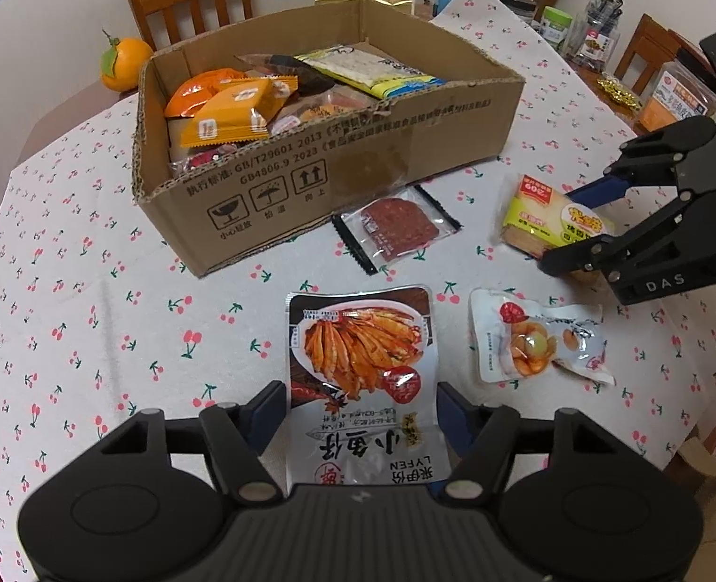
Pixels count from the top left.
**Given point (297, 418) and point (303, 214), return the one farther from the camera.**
Point (303, 214)

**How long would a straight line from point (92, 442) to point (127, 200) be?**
20 cm

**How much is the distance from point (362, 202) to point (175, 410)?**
17 cm

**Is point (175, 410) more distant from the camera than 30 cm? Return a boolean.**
False

